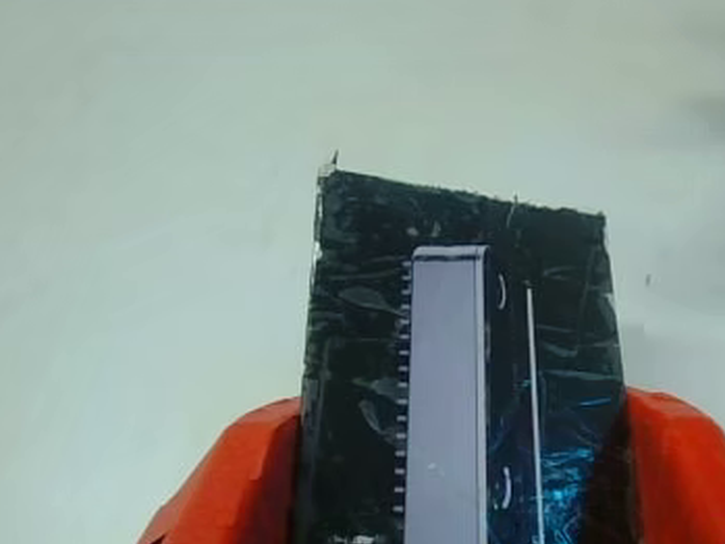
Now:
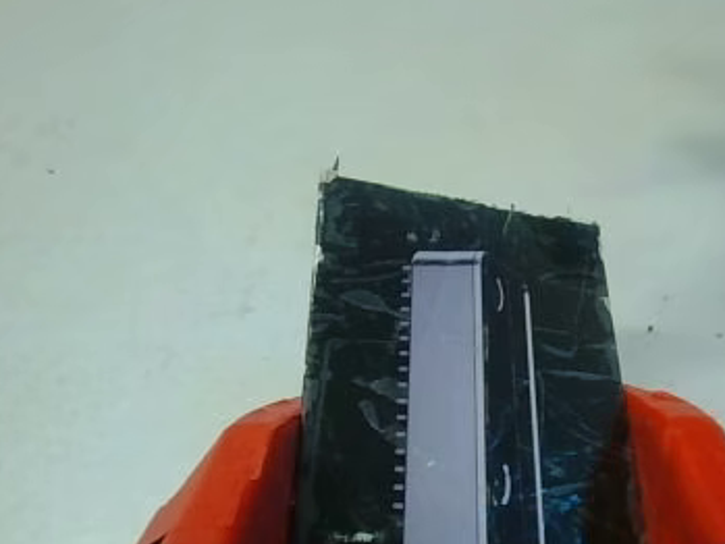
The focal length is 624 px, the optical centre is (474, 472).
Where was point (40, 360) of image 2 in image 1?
[85, 267]
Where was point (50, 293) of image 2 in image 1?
[94, 209]
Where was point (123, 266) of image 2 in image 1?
[161, 189]
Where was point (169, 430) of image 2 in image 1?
[200, 335]
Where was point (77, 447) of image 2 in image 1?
[119, 344]
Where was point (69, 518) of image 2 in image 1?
[111, 402]
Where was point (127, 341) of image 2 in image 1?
[164, 255]
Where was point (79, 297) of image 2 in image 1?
[121, 214]
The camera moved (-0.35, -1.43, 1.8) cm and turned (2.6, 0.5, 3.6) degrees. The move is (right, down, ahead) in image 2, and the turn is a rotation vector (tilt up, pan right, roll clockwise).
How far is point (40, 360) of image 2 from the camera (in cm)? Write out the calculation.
In image 1: (85, 267)
Lens distortion: small
With the camera's turn undone = (85, 267) rotated by (-2.6, -0.5, -3.6) degrees = (71, 322)
Shift in y = 322 - 360 = -38 px
Pixels from centre = 322 - 472 = -150 px
Depth = (focal length × move down - pixels from centre × move ahead) / shift = (624 × (-1.43) - (-150) × 1.8) / (-38) = (-892.32 - (-270)) / (-38) = -622.32 / (-38) = 16.4 cm
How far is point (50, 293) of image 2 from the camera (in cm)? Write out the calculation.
In image 1: (94, 209)
Lens distortion: small
With the camera's turn undone = (94, 209) rotated by (-2.6, -0.5, -3.6) degrees = (78, 264)
Shift in y = 264 - 293 = -29 px
Pixels from centre = 264 - 472 = -208 px
Depth = (focal length × move down - pixels from centre × move ahead) / shift = (624 × (-1.43) - (-208) × 1.8) / (-29) = (-892.32 - (-374.4)) / (-29) = -517.92 / (-29) = 17.9 cm
